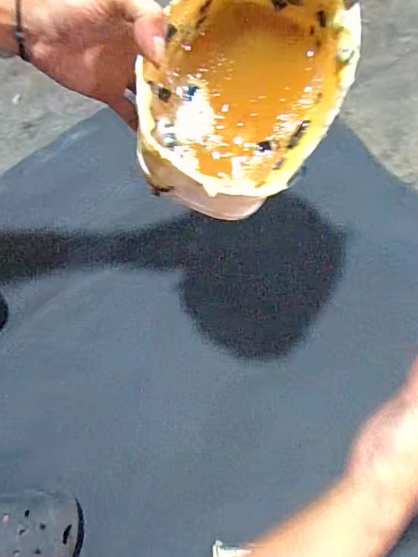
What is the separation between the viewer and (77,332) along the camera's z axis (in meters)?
0.562

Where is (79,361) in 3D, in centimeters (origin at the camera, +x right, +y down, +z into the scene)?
(-15.3, 9.9, 55.0)

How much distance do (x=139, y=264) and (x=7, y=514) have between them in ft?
1.002

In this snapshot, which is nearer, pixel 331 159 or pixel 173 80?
pixel 173 80

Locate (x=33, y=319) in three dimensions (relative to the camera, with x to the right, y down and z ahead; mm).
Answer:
(-211, 49, 560)

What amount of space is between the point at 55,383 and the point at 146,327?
12.3 cm

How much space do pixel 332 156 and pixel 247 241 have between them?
174 mm

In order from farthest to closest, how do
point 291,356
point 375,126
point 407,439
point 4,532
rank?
point 375,126, point 291,356, point 4,532, point 407,439

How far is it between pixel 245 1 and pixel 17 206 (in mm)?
396

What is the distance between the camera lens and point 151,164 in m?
0.356

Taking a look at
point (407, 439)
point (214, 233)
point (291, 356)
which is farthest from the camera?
point (214, 233)

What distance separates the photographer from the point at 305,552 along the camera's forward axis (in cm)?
29.8

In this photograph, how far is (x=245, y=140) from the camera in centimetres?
37.5

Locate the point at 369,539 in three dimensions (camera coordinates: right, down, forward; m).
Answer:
(0.104, 0.169, 0.295)

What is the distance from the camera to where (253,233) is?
1.952ft

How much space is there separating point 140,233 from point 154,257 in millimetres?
38

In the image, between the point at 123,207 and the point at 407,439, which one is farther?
the point at 123,207

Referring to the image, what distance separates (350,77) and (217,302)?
31.3 cm

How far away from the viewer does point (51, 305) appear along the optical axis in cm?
57.1

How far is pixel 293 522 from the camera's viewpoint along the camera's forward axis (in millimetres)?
314

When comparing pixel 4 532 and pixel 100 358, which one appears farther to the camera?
pixel 100 358

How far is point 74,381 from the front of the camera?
1.771 ft

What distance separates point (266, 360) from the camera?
547 mm
